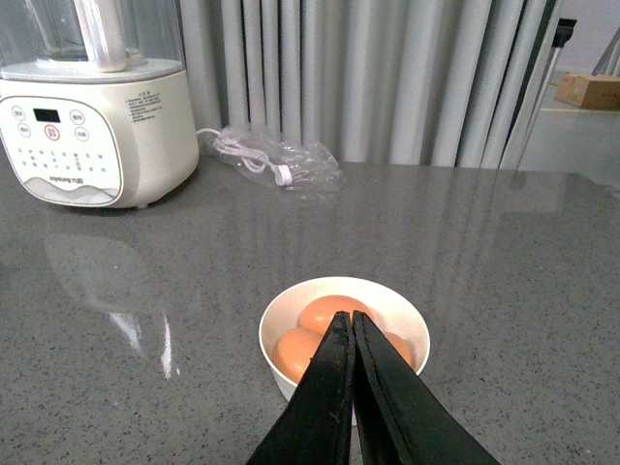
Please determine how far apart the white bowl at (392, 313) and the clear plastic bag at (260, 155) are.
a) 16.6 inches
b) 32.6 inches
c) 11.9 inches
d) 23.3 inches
a
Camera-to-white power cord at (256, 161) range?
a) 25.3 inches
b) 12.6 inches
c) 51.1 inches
a
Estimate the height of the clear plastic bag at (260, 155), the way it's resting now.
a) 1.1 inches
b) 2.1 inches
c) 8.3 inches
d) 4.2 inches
b
